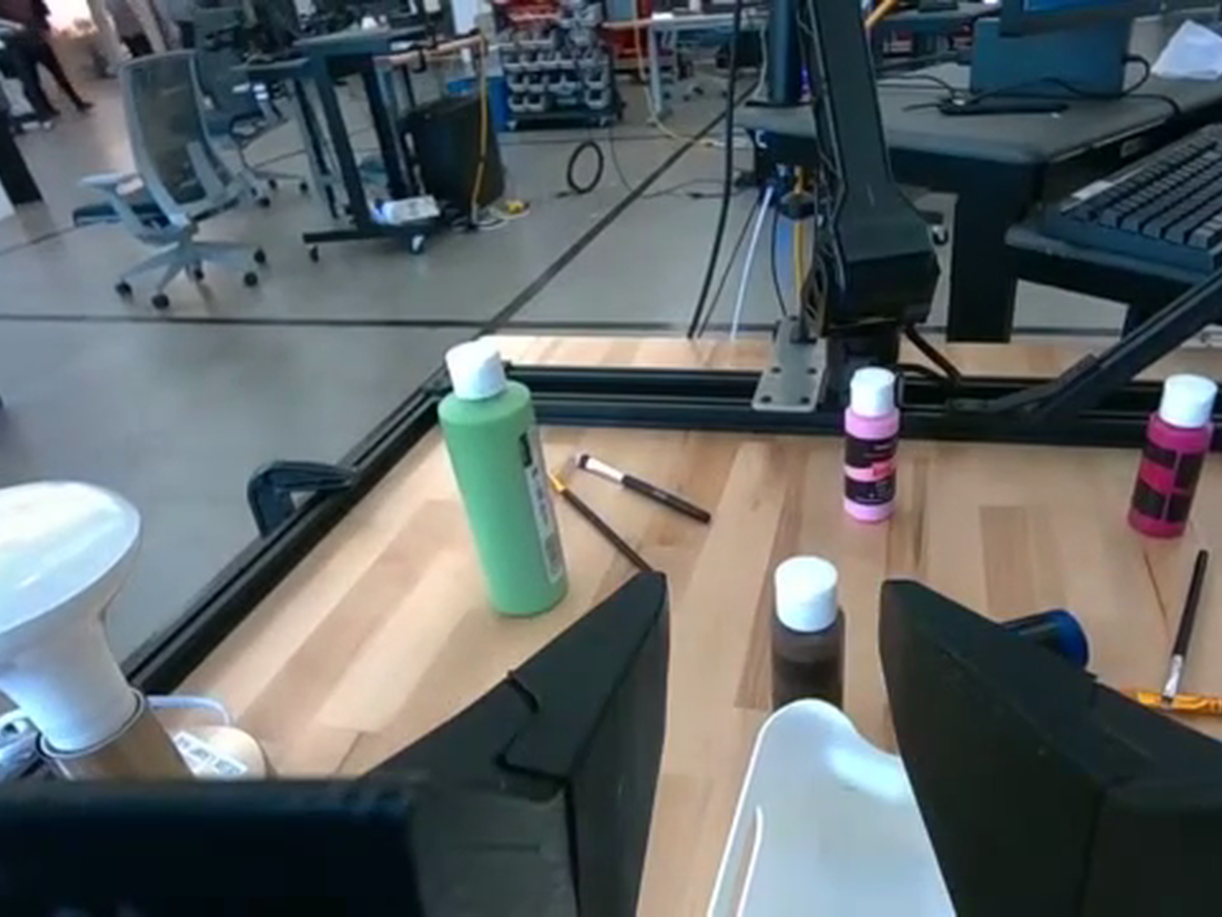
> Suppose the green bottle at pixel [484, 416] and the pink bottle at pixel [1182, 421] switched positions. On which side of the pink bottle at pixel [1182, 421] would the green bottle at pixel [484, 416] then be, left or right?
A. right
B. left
A. right
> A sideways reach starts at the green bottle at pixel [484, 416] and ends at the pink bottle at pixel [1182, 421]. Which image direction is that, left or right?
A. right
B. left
A. right
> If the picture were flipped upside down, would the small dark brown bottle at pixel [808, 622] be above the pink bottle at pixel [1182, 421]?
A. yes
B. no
A. yes
